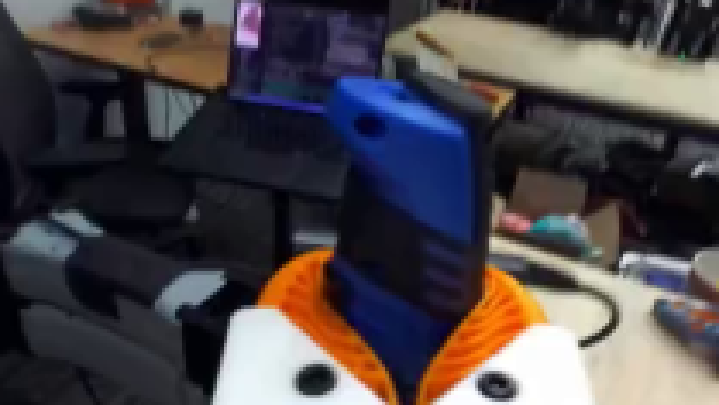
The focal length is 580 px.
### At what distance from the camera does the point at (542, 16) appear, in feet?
11.3 ft or so.

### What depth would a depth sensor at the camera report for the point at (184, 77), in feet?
The point at (184, 77) sits about 5.6 ft away.

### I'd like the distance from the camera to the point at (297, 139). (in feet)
About 3.5 ft.

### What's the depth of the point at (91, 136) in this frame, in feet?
Around 6.5 ft.

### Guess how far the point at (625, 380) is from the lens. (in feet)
It's 2.1 ft away.

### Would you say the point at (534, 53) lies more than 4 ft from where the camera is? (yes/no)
yes

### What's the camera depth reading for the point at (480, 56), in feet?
The depth is 7.2 ft.

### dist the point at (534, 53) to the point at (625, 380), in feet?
Around 6.2 ft.

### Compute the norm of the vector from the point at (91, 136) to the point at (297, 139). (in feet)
My estimate is 3.9 ft.

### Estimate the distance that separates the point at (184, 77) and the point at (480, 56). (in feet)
roughly 3.6 ft

